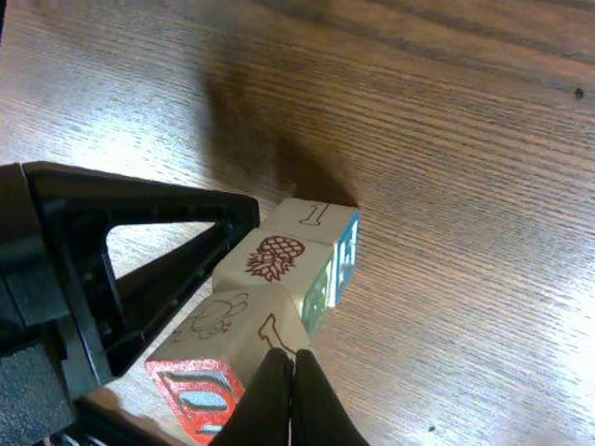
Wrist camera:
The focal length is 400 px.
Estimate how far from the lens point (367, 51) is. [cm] Estimated at 13.7 centimeters.
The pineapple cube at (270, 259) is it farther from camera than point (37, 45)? no
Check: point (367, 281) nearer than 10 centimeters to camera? no
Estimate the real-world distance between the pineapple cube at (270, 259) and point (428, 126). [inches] Close to 2.8 inches.
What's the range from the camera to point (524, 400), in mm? Estimated at 172 millimeters.
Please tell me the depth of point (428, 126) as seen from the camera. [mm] Approximately 140 millimeters.
